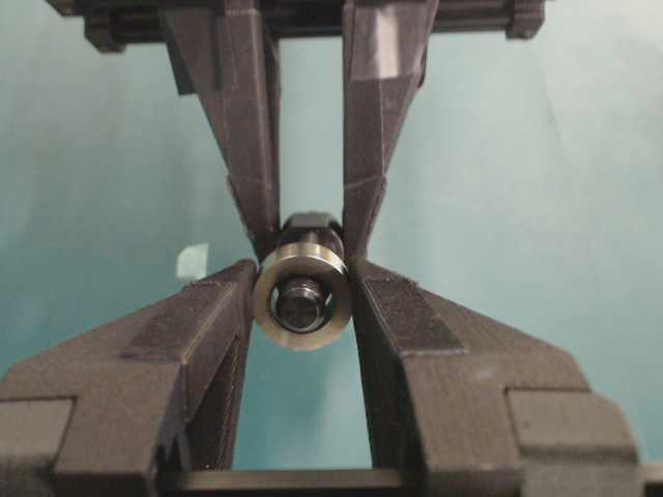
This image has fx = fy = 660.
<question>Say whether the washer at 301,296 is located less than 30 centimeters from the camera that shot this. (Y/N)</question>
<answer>Y</answer>
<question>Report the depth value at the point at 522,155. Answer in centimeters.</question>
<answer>32.7</answer>
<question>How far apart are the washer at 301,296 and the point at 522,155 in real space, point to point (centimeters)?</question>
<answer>20.6</answer>
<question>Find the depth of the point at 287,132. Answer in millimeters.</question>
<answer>313</answer>
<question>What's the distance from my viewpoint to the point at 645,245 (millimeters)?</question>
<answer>308</answer>
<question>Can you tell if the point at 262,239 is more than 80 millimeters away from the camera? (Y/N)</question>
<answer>Y</answer>
